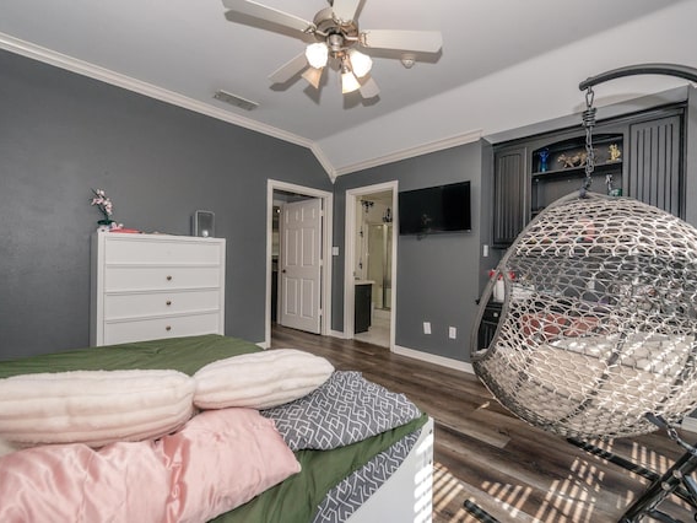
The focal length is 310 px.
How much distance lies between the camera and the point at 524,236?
1.34 m

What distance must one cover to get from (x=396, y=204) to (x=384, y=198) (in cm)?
236

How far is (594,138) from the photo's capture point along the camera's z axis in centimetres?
274

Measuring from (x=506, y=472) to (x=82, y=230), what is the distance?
3654 millimetres

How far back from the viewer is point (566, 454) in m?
1.84

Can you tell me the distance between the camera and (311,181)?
4474 mm

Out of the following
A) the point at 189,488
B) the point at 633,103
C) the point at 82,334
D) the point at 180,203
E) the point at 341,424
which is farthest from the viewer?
the point at 180,203

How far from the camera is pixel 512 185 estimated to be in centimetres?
311

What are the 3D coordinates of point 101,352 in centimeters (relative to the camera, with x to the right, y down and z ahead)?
(-129, 48, 171)

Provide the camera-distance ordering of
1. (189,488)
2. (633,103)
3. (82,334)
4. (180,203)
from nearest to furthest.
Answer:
1. (189,488)
2. (633,103)
3. (82,334)
4. (180,203)

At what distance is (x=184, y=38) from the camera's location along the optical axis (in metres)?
2.40

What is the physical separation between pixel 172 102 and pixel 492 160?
3371 mm

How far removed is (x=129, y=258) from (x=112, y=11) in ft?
5.64

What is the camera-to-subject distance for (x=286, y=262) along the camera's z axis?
17.2 feet

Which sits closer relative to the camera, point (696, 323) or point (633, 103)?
point (696, 323)

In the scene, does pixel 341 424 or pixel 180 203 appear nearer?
pixel 341 424

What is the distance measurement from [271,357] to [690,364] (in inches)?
55.2

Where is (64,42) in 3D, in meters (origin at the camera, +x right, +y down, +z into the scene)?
(-2.17, -1.68, 2.51)

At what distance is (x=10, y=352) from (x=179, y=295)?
1213 millimetres

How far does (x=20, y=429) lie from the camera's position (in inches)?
25.6

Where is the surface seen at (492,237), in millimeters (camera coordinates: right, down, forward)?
(1547, -254, 3273)

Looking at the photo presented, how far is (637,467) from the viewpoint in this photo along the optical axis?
1444 mm

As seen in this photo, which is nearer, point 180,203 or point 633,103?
point 633,103
